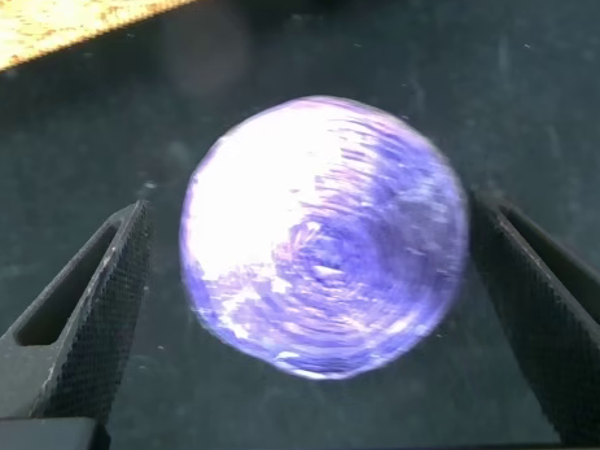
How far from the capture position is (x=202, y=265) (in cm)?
8.9

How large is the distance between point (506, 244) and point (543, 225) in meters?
0.138

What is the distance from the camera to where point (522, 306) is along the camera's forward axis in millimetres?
96

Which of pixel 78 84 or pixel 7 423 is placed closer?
pixel 7 423

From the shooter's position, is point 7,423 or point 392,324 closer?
point 7,423

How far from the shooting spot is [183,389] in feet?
0.712

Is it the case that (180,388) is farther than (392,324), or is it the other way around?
(180,388)

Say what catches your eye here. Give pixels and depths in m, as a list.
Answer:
- upright roll (323, 237): 0.088 m

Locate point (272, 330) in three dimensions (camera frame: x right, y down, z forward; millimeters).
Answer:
(-6, 23, 92)

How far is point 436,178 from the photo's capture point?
0.088 meters

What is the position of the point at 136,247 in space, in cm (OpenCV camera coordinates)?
(-4.2, 0.6, 10.6)

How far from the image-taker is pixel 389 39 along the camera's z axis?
0.190m

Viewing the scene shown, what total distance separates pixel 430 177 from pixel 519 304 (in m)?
0.038

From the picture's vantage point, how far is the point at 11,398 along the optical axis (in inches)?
2.48

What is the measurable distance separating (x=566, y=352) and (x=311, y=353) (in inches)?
1.95

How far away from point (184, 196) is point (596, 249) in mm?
211

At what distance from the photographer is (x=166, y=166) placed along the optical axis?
7.52 inches

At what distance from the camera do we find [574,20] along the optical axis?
0.197 m
